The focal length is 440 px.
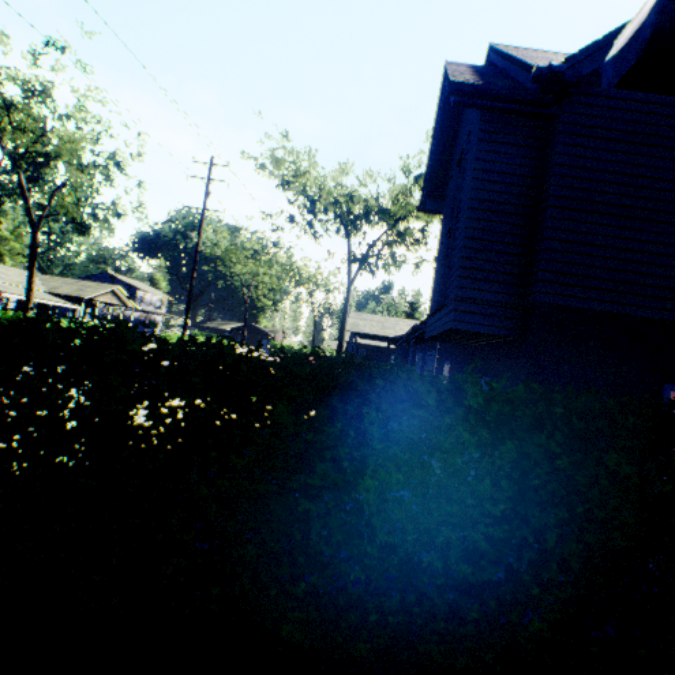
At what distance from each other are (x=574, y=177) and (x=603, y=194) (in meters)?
0.51

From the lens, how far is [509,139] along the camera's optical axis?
7.13 m

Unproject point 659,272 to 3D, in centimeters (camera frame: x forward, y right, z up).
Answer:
(627, 495, 99)

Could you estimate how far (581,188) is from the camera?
6.45m

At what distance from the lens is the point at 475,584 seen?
311cm

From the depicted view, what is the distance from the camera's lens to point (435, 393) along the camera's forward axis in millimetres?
3171

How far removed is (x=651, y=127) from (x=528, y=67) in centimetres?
217

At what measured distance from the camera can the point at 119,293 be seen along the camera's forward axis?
2290 inches

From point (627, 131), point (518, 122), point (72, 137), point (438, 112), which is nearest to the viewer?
point (627, 131)

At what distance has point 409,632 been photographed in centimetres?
371

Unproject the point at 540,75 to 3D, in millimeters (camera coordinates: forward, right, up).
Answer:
(6208, 3013, 3829)

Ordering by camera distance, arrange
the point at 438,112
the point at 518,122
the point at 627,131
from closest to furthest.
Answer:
the point at 627,131
the point at 518,122
the point at 438,112

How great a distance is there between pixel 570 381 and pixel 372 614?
4909 mm

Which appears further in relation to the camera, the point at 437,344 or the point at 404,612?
the point at 437,344

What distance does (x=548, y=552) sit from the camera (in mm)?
2917

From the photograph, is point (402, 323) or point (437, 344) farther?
point (402, 323)

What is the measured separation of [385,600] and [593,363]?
5119mm

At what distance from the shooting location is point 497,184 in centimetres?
711

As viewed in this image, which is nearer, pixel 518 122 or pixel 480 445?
pixel 480 445

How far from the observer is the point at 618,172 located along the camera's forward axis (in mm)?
6410

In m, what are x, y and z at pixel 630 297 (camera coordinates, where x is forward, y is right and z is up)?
(6.29, 4.51, 0.60)

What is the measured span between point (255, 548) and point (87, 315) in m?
67.9

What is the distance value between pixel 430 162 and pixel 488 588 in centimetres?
1002
